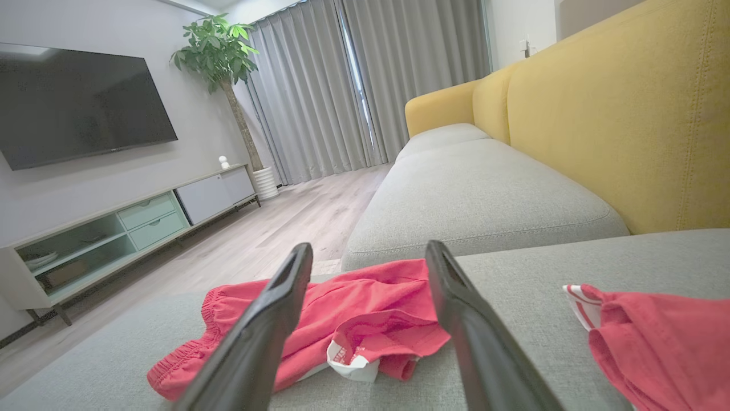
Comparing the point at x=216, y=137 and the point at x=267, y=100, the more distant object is the point at x=267, y=100.
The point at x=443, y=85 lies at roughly 10.5 feet from the camera.
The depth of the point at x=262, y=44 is 11.3 feet.
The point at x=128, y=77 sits 7.1 feet from the camera.
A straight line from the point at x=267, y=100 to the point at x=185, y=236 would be 6.9 feet long.
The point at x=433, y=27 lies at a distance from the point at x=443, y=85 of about 2.0 feet.
